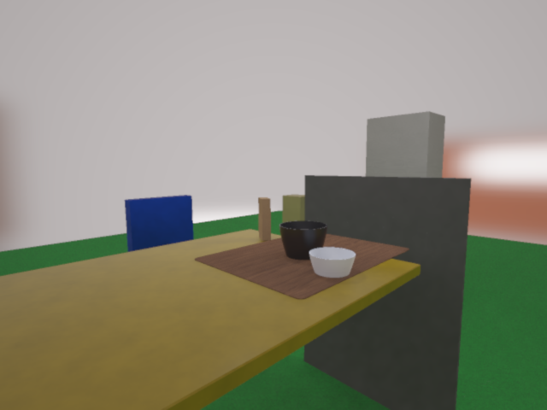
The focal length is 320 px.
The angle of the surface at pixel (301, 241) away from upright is 11 degrees.
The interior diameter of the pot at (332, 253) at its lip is 10.6 centimetres.
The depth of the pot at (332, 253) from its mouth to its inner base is 4.4 centimetres.
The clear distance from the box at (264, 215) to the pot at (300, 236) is 14.2 centimetres.
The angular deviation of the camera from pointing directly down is 83 degrees.
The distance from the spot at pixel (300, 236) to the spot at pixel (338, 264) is 15.4 centimetres.
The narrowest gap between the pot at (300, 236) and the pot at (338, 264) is 3.7 centimetres.
